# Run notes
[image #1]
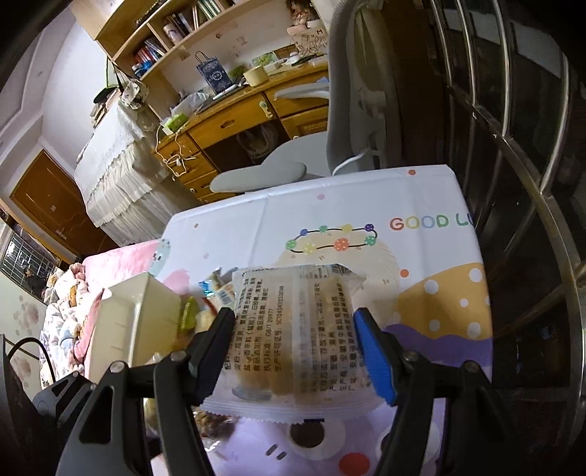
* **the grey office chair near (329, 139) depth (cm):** 40.2
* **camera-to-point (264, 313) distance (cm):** 11.6
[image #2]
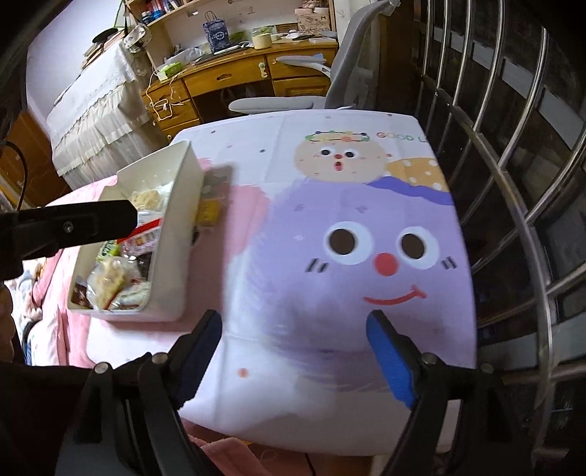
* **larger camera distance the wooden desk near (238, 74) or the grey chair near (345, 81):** wooden desk
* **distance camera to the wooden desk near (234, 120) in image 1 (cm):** 90.9
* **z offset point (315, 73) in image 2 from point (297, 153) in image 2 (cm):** 44.0
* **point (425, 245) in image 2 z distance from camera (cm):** 27.5
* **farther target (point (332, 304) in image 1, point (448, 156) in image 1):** point (448, 156) in image 1
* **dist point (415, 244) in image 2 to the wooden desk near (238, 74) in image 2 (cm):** 116.2
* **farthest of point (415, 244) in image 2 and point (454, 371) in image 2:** point (415, 244) in image 2
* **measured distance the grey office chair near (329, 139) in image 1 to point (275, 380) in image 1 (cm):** 42.8
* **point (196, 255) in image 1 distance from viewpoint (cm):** 41.4
